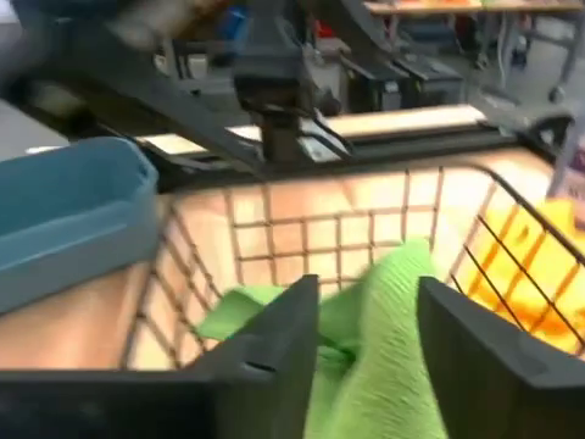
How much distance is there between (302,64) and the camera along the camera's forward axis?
1.439ft

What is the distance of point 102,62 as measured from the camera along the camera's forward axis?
15.6cm

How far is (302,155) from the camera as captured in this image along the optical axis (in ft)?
1.662

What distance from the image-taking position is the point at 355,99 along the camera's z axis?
220.2 cm

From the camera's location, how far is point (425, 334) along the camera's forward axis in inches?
3.60

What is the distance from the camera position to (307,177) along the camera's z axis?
504mm

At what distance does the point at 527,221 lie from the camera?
1.116ft

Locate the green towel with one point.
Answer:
(383, 305)

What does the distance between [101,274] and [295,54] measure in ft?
0.964

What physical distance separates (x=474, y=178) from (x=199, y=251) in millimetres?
344

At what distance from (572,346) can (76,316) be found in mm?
393

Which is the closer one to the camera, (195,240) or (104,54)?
(104,54)

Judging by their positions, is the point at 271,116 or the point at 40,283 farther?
the point at 271,116

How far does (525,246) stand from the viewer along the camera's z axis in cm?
32.4

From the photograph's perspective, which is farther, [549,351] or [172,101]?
[172,101]

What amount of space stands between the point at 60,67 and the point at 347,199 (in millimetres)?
340

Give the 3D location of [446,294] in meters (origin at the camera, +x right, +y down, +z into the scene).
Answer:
(0.036, 0.017, 0.088)

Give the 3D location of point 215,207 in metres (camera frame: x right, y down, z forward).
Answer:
(-0.086, -0.013, 0.460)
